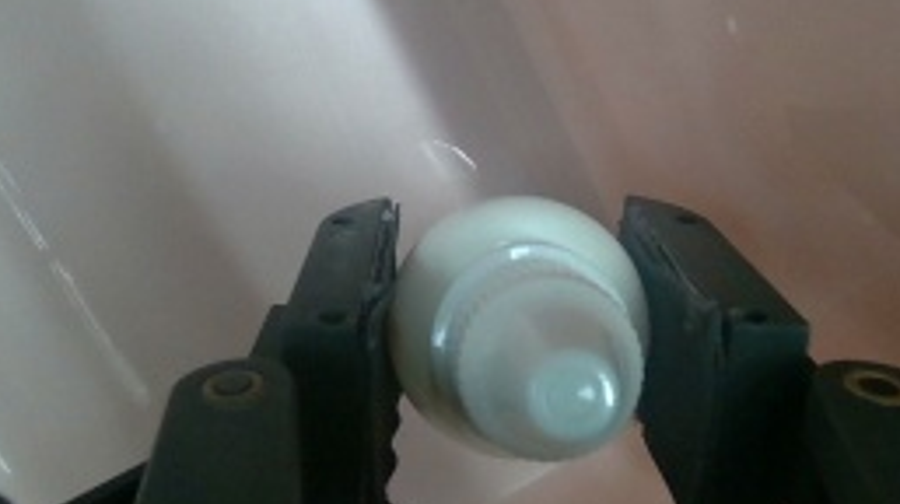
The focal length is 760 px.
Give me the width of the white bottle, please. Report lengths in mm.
28 millimeters
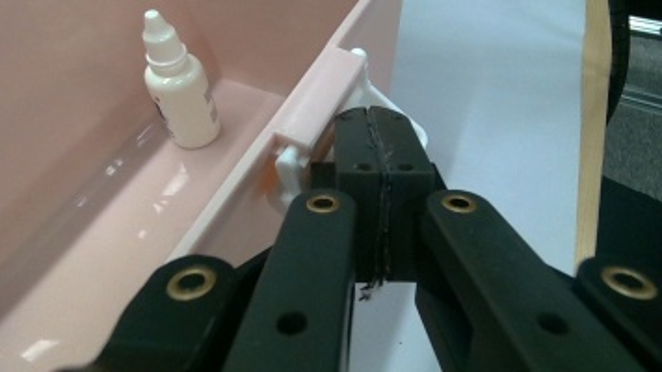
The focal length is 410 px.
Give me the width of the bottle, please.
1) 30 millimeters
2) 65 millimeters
1)
